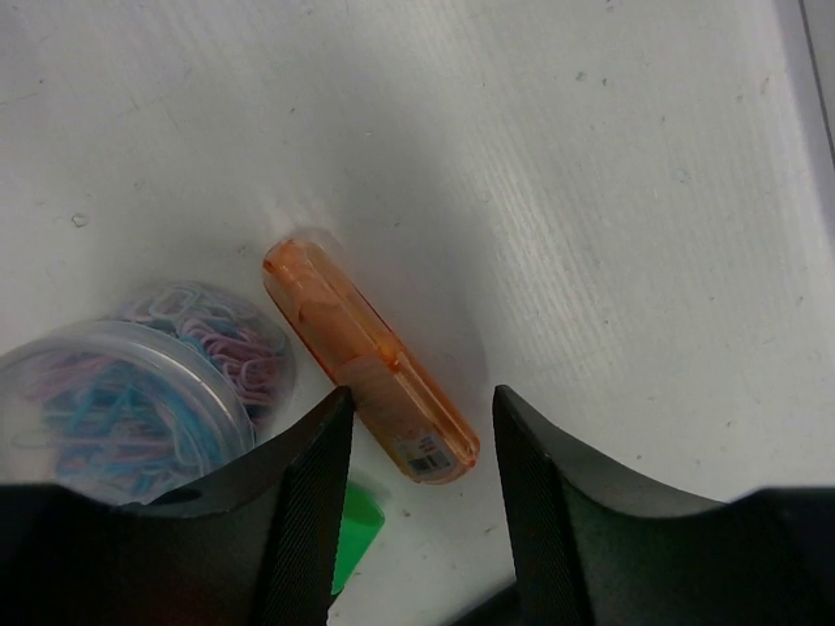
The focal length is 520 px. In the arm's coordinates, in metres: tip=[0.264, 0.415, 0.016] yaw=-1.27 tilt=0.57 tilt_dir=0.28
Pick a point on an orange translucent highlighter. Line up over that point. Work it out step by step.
Orange translucent highlighter: pixel (367, 378)
Going straight down, the gripper lands at: (422, 382)
Gap right in the picture ≈ -0.016 m
Gap up in the picture ≈ 0.004 m
Picture right, in the arm's axes = (cos(yaw), sin(yaw)) = (cos(-1.27), sin(-1.27)) = (0.296, -0.955)
Picture up, in the arm's axes = (-sin(yaw), cos(yaw)) = (0.955, 0.296)
Move = gap right · picture right + gap up · picture up = -0.016 · (0.296, -0.955) + 0.004 · (0.955, 0.296) = (-0.001, 0.016) m
New position = tip + move = (0.264, 0.415) + (-0.001, 0.016) = (0.263, 0.431) m
Length of the move = √((-0.001)² + 0.016²) = 0.016 m
Lined up before moving (within 0.02 m)? 0.016 < 0.02, so yes
